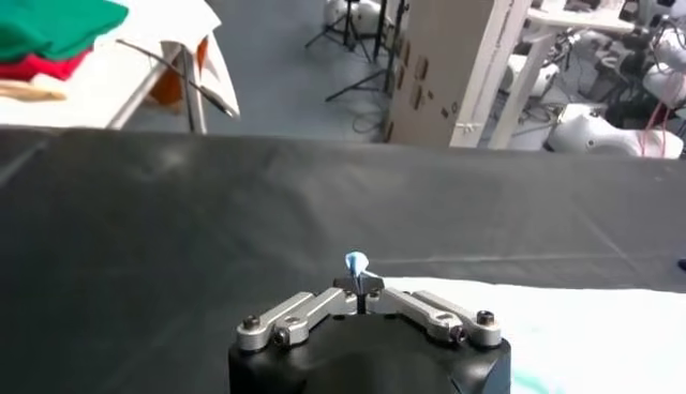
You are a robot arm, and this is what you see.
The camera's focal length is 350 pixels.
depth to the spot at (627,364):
0.2 m
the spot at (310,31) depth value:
3.4 m
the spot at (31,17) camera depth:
0.5 m
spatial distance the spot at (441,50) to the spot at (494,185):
1.1 m
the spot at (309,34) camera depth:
3.3 m
